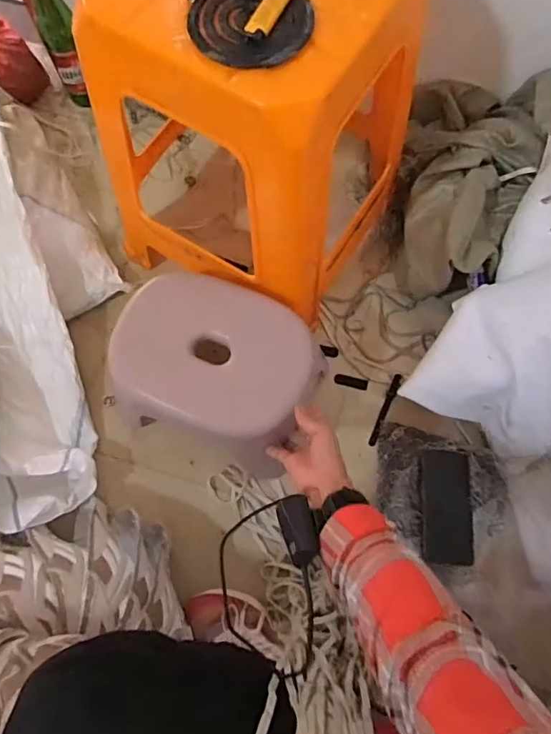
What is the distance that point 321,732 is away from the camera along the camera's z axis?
1.477ft

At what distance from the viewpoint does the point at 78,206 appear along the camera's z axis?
967 mm

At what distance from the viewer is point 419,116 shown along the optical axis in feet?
3.042

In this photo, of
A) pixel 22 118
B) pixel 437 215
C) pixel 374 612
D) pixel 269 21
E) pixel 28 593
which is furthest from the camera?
pixel 22 118

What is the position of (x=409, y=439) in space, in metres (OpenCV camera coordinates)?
(0.214, 0.117, 0.833)

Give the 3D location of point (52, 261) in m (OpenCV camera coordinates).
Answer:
(-0.386, -0.182, 0.906)

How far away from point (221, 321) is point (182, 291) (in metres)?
0.067

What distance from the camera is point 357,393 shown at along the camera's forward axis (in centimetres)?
88.5

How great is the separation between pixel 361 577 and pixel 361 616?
32 millimetres

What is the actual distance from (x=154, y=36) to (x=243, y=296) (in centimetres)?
31.3

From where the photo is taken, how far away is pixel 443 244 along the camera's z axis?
76.7 cm

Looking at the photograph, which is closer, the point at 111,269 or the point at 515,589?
the point at 515,589

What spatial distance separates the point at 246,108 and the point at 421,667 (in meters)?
0.482

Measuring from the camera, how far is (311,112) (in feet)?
1.582

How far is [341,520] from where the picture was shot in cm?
51.2

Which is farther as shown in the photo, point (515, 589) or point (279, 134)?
point (515, 589)

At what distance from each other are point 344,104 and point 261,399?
368 millimetres

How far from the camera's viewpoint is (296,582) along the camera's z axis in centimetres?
78.1

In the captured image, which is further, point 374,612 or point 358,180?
point 358,180

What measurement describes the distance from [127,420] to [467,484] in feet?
1.816

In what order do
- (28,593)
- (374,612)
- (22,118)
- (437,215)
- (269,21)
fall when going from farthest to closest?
(22,118) → (437,215) → (28,593) → (269,21) → (374,612)

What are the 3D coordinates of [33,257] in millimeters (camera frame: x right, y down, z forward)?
(-388, -175, 838)

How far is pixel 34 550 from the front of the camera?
0.713 metres
